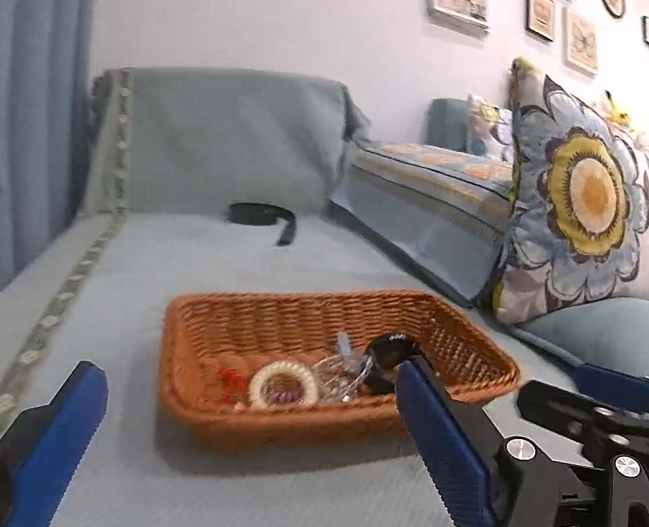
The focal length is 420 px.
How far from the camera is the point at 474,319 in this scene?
2.060 ft

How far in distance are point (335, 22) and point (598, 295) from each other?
1.26m

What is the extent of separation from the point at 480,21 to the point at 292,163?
42.62 inches

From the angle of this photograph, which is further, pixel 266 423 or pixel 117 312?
pixel 117 312

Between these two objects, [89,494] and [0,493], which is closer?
[0,493]

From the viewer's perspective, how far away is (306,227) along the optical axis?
1.08 m

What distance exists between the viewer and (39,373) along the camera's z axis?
1.084ft

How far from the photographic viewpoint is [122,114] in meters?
1.07

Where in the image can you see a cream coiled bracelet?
[282,384]

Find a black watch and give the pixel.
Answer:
(393, 352)

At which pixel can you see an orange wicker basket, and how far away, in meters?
(177, 350), 0.309 meters

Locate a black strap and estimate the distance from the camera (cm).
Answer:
[262,216], 112.4 cm

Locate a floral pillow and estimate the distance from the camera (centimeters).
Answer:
(586, 204), 51.1 centimeters

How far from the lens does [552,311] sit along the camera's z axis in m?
0.55

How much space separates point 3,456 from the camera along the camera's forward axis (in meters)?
0.06

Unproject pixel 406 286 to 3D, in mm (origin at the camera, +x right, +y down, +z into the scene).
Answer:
(146, 41, 733)

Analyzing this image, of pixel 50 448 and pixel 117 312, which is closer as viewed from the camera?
pixel 50 448

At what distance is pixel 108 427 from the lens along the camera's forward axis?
11.29 inches

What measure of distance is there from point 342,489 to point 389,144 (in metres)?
1.11

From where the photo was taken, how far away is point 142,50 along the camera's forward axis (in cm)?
116.5

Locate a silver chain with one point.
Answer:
[342,372]

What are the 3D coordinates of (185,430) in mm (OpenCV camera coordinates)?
(-107, 135, 304)

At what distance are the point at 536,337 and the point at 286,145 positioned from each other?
0.93 metres
